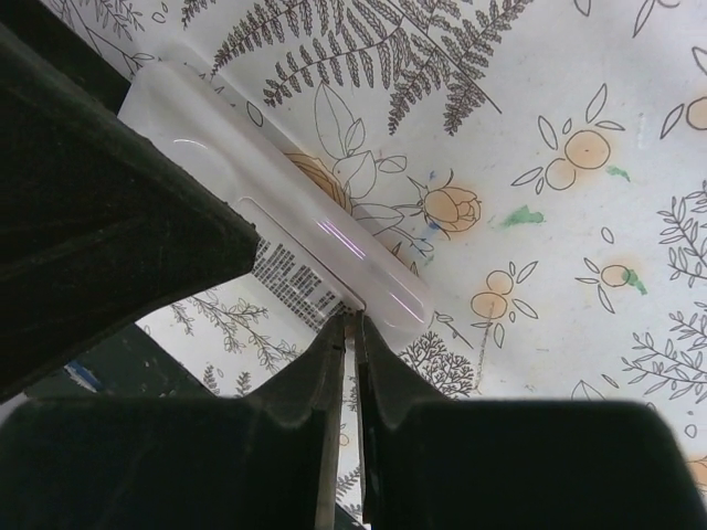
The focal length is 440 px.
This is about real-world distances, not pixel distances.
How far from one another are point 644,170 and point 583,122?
23 millimetres

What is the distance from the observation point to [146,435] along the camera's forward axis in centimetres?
3.3

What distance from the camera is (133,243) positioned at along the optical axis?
8.0 centimetres

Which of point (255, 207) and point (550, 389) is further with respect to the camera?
point (550, 389)

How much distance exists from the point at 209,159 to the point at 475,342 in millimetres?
117

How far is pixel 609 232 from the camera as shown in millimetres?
137

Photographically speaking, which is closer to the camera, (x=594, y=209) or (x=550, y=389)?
(x=594, y=209)

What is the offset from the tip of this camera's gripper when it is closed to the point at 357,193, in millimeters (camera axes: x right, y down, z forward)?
(3, -46, 7)

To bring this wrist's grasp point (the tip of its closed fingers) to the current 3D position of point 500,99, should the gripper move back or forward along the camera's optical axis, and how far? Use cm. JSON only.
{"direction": "back", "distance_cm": 1.9}

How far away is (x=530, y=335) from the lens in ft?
0.523

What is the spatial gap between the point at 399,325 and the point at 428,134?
0.064m

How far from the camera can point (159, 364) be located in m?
0.231

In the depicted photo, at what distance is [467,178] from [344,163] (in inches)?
1.68

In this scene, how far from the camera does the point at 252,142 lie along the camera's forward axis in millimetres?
142

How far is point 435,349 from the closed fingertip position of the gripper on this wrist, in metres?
0.044

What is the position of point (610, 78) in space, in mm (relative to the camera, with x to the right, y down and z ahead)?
(72, -54, 120)

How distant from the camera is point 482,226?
0.148 meters

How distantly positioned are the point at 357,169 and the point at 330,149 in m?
0.012

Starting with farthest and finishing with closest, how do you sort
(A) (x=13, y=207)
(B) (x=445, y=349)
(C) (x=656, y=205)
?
(B) (x=445, y=349)
(C) (x=656, y=205)
(A) (x=13, y=207)

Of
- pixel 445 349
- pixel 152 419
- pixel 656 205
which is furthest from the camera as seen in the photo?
pixel 445 349

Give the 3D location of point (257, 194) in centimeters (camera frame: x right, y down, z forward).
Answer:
(-3.2, -2.5, 14.3)

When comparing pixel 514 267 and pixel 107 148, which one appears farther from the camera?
pixel 514 267

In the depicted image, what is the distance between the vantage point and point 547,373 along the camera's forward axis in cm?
16.4

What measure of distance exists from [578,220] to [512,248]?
0.073 ft

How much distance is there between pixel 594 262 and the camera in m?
0.142

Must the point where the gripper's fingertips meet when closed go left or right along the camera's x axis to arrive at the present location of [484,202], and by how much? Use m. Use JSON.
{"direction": "right", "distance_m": 0.045}

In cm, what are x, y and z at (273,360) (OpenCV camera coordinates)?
(-3.7, 4.2, 20.1)
